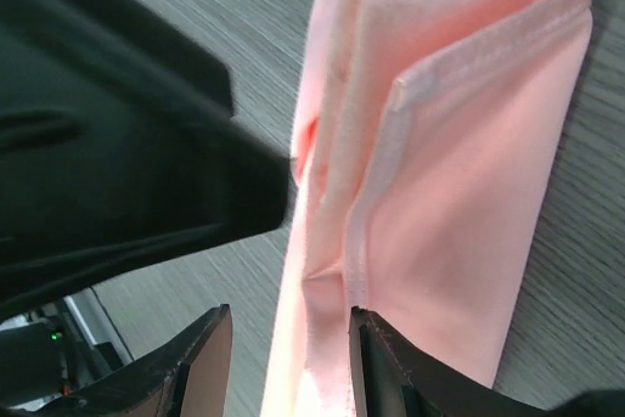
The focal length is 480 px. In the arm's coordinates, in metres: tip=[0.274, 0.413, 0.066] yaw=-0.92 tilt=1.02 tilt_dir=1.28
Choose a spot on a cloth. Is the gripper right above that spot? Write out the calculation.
Cloth: at (439, 78)
Going straight down, the gripper lands at: (335, 310)
Offset right in the image ≈ 0.038 m
Offset up in the image ≈ 0.070 m
Image right, in the arm's axes = (cos(yaw), sin(yaw)) = (cos(-0.92), sin(-0.92)) = (0.606, -0.796)
Image up, in the arm's axes = (-sin(yaw), cos(yaw)) = (0.796, 0.606)
Move = offset right * image right + offset up * image up = 0.038 * (0.606, -0.796) + 0.070 * (0.796, 0.606) = (0.079, 0.012) m
Target = tip + move = (0.274, 0.413) + (0.079, 0.012) = (0.353, 0.425) m
Length of the move = sqrt(0.079^2 + 0.012^2) = 0.080 m
Lined up (within 0.02 m)? 0.080 >= 0.02, so no
